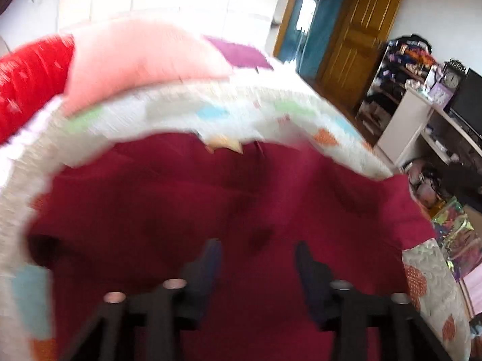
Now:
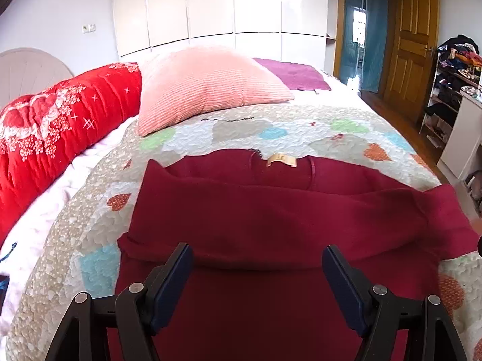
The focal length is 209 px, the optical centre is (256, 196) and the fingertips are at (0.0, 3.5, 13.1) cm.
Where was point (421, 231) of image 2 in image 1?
[378, 220]
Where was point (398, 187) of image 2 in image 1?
[350, 176]
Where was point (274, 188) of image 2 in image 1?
[222, 179]
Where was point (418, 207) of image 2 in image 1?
[373, 197]
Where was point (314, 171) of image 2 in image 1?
[263, 158]
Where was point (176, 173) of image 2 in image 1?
[106, 164]
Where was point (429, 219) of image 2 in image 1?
[385, 209]
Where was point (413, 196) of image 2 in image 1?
[367, 185]
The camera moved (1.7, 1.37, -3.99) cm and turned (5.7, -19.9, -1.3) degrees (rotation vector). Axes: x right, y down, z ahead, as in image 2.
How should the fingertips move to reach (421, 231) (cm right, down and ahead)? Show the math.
Same point in image 1: (378, 220)
Lens distortion: too large to triangulate
Depth ≈ 18.9 cm
Right of the camera ≈ 19.8 cm
Down from the camera ≈ 4.1 cm
From the fingertips = (right, down, depth) − fingertips = (19.8, 4.1, 18.9) − (0.0, 3.5, 13.1) = (19.8, 0.6, 5.8) cm
Is that point where the fingertips would close? no
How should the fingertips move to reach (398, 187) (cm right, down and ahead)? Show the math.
Same point in image 1: (350, 176)
Lens distortion: too large to triangulate
Depth ≈ 26.1 cm
Right of the camera ≈ 21.5 cm
Down from the camera ≈ -1.3 cm
From the fingertips = (right, down, depth) − fingertips = (21.5, -1.3, 26.1) − (0.0, 3.5, 13.1) = (21.5, -4.8, 13.0) cm
Is that point where the fingertips would close? no
